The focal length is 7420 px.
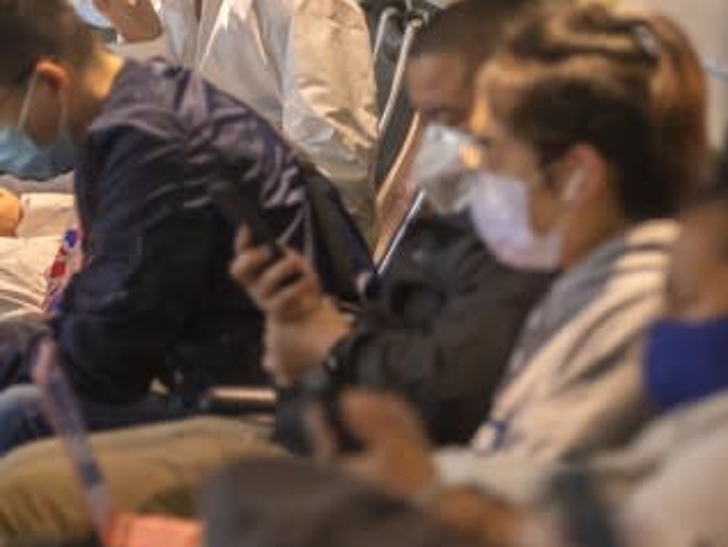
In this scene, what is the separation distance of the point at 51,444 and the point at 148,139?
609 mm

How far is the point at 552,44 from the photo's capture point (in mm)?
8251

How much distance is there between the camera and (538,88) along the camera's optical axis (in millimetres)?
8165

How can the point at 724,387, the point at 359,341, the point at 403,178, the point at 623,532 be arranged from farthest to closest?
the point at 403,178
the point at 359,341
the point at 724,387
the point at 623,532

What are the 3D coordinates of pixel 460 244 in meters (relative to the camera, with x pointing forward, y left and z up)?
(9.07, -0.12, 0.04)

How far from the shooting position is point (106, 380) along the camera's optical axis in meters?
10.2

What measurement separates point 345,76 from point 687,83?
4251 millimetres

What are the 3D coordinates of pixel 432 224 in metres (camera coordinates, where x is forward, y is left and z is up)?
(9.30, -0.09, 0.06)

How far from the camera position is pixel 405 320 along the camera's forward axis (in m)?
9.27

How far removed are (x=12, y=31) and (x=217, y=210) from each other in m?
0.37

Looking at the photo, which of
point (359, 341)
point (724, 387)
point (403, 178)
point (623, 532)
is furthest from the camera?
point (403, 178)

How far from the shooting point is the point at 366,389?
884cm

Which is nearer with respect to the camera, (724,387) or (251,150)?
(724,387)

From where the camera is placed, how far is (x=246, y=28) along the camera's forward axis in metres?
12.6

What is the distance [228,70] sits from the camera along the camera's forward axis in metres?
12.8

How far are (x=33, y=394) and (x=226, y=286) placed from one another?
1.19 feet

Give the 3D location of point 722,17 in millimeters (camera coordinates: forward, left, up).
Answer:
(10613, -512, 366)

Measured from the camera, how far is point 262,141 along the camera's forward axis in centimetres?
1017

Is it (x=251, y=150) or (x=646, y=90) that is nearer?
(x=646, y=90)

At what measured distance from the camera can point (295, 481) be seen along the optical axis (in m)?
6.77

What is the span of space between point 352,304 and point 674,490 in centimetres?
356

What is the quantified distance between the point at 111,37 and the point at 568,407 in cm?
604
